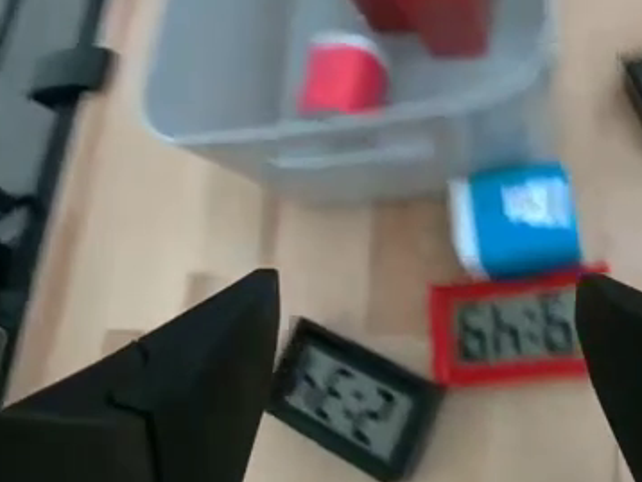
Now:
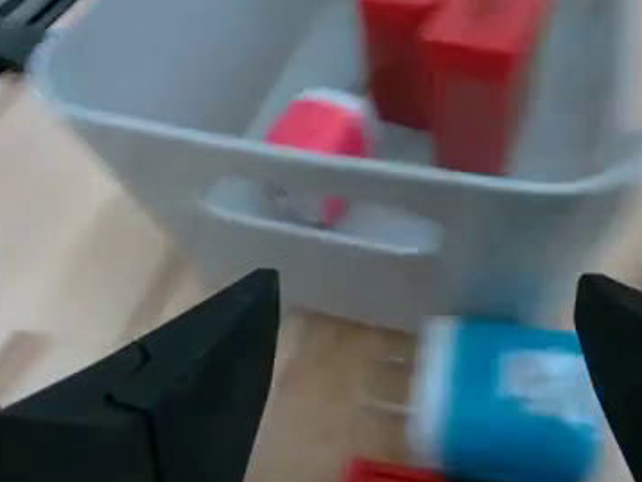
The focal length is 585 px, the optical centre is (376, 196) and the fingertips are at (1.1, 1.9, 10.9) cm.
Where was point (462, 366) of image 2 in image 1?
[478, 211]
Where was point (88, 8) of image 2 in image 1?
[153, 55]
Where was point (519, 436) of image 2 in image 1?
[530, 243]
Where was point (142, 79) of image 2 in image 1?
[201, 86]
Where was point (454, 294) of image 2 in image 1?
[463, 161]
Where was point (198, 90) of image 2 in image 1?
[241, 73]
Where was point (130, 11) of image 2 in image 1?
[176, 41]
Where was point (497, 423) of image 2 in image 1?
[513, 238]
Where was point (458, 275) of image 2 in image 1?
[460, 152]
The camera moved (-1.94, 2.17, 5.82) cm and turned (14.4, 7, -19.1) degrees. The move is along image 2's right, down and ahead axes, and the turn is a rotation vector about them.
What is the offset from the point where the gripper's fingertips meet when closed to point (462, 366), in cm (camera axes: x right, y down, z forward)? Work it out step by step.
Same point in image 1: (478, 211)
Lens distortion: small
Corrected for the turn = (478, 211) rotated by (-14.4, -7, 19.1) degrees = (374, 381)
Shift in x = 374 - 462 = -88 px
Pixels from centre = 374 - 376 = -2 px
Depth = (focal length * move right - pixels from centre * move ahead) / shift = (585 * (-1.94) - (-2) * 5.82) / (-88) = (-1134.9 - (-11.64)) / (-88) = -1123.26 / (-88) = 12.8 cm
Right of the camera = (x - centre x) * depth / focal length = (462 - 376) * 12.8 / 585 = 1.9 cm
Down from the camera = (y - centre y) * depth / focal length = (366 - 196) * 12.8 / 585 = 3.7 cm
Offset = (right, down, depth) - fingertips = (1.9, 3.7, 12.8) - (1.1, 1.9, 10.9) = (0.8, 1.8, 1.9) cm
Between the fingers? no
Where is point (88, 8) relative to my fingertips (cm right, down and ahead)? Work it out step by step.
Same point in image 1: (153, 55)
Lens distortion: small
Corrected for the turn = (153, 55) rotated by (-14.4, -7, 19.1) degrees = (116, 122)
Shift in y = 122 - 8 = 114 px
Pixels from centre = 122 - 196 = -74 px
Depth = (focal length * move down - pixels from centre * move ahead) / shift = (585 * 2.17 - (-74) * 5.82) / 114 = (1269.45 - (-430.68)) / 114 = 1700.13 / 114 = 14.9 cm
Right of the camera = (x - centre x) * depth / focal length = (88 - 376) * 14.9 / 585 = -7.3 cm
Down from the camera = (y - centre y) * depth / focal length = (8 - 196) * 14.9 / 585 = -4.8 cm
Offset = (right, down, depth) - fingertips = (-7.3, -4.8, 14.9) - (1.1, 1.9, 10.9) = (-8.4, -6.7, 4.0) cm
Between the fingers? no
